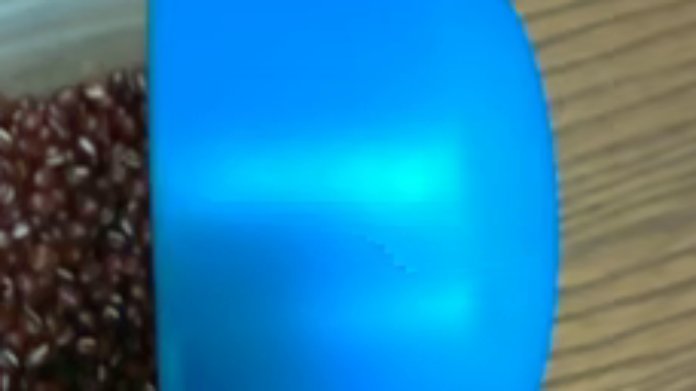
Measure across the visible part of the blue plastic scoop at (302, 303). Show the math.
Real size: about 3.9 cm
Opposite edges: (158, 308), (555, 296)
Size in the image = sqrt((555 - 158)^2 + (308 - 296)^2) = 397 px
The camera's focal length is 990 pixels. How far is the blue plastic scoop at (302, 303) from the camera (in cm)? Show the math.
Distance = focal length * real size / size in the image = 990 * 3.9 / 397 = 9.7 cm
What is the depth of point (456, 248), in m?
0.092
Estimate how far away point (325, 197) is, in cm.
9.0
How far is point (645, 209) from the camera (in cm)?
33.3
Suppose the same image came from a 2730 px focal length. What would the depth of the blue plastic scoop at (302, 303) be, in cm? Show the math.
Distance = focal length * real size / size in the image = 2730 * 3.9 / 397 = 26.8 cm
